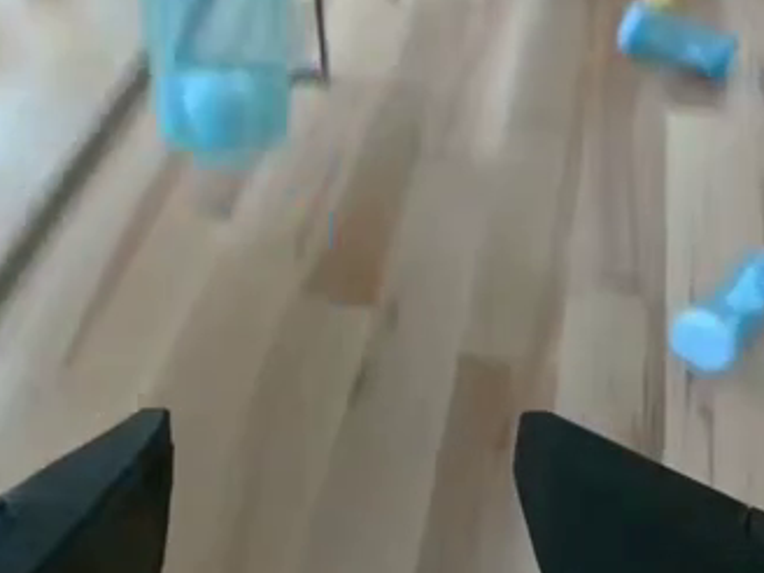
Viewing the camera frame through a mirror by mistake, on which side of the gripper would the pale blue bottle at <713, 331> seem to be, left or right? Left
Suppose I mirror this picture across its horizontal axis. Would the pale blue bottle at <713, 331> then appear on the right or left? Right
